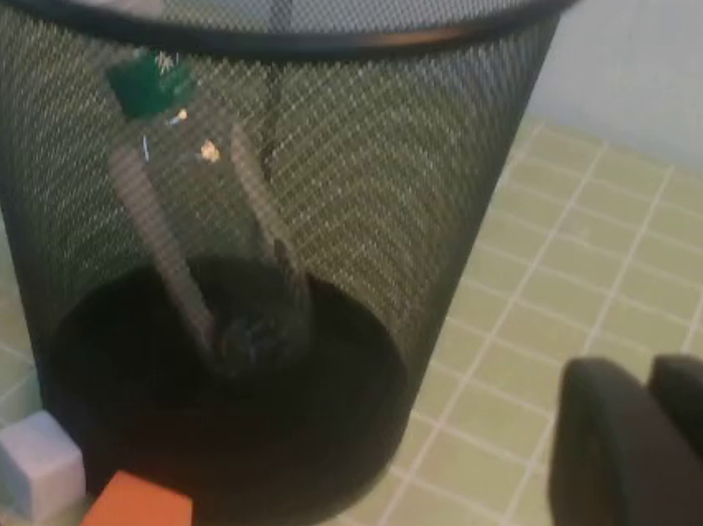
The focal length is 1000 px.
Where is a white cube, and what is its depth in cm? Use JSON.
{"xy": [42, 462], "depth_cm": 44.0}
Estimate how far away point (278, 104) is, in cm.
30.3
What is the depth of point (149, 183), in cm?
34.7
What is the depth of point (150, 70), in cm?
29.9
